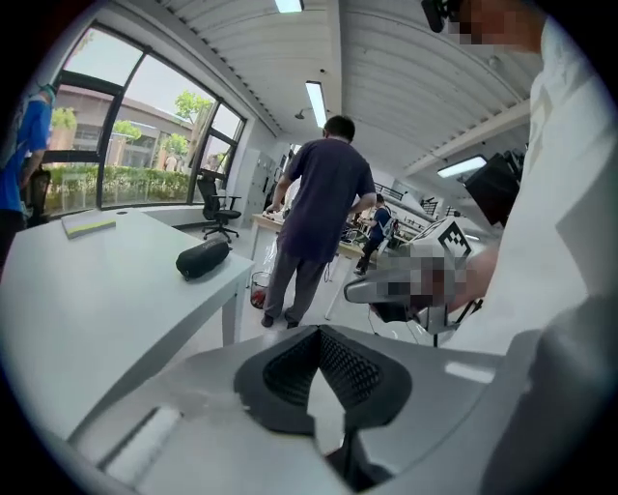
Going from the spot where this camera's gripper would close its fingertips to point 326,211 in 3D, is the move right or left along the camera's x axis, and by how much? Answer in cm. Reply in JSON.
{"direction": "right", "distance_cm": 6.6}

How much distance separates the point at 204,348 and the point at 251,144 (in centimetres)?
387.4

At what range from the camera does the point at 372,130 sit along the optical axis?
2.375m

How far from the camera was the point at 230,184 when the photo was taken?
292.9 centimetres

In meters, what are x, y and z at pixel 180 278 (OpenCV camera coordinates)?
(-0.285, 0.058, 0.246)

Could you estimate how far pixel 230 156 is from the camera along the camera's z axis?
107.42 inches

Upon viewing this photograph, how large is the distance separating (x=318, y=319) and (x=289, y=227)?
0.975 metres

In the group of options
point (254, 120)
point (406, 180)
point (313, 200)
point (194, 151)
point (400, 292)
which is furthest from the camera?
point (406, 180)

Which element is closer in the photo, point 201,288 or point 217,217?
point 201,288

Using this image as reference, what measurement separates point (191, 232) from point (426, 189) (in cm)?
576.0

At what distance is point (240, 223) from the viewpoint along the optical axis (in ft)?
10.169

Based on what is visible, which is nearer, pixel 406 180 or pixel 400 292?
pixel 400 292

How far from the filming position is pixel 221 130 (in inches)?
87.18

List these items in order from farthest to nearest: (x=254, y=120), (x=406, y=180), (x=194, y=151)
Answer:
1. (x=406, y=180)
2. (x=254, y=120)
3. (x=194, y=151)

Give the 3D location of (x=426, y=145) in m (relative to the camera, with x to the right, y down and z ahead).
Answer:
(2.213, -2.093, 2.067)

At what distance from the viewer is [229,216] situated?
218.5 centimetres

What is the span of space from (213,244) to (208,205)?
7.802 ft

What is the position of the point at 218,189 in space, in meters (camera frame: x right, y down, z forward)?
(-2.187, -1.450, 2.877)

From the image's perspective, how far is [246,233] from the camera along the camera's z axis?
2.894m

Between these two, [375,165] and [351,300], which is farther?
[375,165]

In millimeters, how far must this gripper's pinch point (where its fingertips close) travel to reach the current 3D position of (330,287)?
1975

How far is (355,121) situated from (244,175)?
2609 millimetres

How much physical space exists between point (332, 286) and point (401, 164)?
12.552 ft

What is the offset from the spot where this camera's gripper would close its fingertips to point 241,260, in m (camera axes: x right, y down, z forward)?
(-0.222, -0.027, 0.301)

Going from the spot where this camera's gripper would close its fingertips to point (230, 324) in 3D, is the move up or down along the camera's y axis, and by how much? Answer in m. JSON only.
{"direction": "down", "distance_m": 0.179}

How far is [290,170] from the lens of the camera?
830mm

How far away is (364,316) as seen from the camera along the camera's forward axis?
1.565 meters
